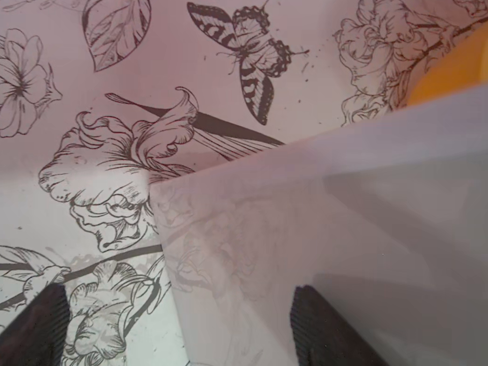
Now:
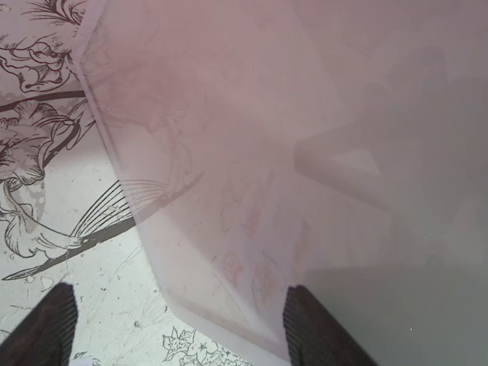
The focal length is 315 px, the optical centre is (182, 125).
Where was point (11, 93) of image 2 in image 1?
[89, 254]
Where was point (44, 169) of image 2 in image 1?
[125, 339]
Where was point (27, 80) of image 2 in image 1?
[104, 239]
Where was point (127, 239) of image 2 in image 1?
out of view
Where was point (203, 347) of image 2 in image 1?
out of view
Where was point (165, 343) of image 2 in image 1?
out of view
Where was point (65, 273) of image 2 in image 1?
out of view
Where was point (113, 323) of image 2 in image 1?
out of view
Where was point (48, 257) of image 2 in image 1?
out of view
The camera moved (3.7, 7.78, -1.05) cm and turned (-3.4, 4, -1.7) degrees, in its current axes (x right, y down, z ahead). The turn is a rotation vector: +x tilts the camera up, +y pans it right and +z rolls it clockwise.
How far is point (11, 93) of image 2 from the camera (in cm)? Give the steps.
Match in image 1: (89, 254)
Lens distortion: small, but non-square pixels can throw off triangulation
Depth by eye ≈ 19.7 cm
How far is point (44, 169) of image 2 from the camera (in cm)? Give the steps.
Match in image 1: (125, 339)
Lens distortion: small, but non-square pixels can throw off triangulation
Depth by eye ≈ 19.6 cm
